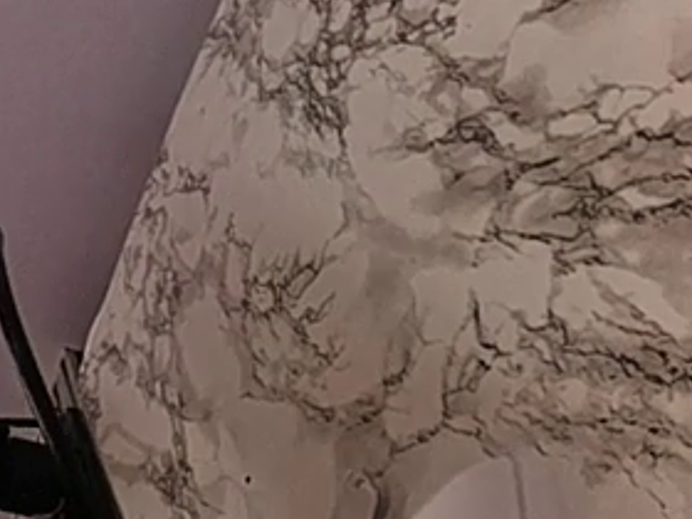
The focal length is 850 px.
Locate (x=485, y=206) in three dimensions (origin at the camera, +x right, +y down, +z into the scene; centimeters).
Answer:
(5.3, -2.0, 31.9)

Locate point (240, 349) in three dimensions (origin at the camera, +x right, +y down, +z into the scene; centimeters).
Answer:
(-5.9, 5.0, 47.1)

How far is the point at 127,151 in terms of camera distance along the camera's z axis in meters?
0.82

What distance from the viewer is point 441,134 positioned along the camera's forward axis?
36.1 centimetres

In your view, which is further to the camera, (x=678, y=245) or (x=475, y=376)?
(x=475, y=376)

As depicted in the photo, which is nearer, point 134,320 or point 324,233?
point 324,233

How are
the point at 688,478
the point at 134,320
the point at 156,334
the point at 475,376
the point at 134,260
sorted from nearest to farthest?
the point at 688,478
the point at 475,376
the point at 156,334
the point at 134,320
the point at 134,260

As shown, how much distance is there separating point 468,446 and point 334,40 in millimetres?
287

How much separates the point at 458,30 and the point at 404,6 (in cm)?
6.4

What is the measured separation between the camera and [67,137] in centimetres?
79.0

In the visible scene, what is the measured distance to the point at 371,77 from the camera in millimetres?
434

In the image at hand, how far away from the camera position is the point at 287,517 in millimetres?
375

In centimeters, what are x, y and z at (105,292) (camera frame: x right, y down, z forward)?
(-24.5, 3.5, 84.4)

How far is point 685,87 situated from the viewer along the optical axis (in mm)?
246

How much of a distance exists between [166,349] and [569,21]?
379mm

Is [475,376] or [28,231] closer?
[475,376]

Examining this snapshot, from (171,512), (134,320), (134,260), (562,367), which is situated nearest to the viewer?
(562,367)

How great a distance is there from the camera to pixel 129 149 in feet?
2.68

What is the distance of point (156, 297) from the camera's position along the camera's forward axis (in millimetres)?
633

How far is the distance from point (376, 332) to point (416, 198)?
5.9 cm

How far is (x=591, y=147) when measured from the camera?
277mm

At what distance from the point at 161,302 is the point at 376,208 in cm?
28.4

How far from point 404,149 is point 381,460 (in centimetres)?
14.1
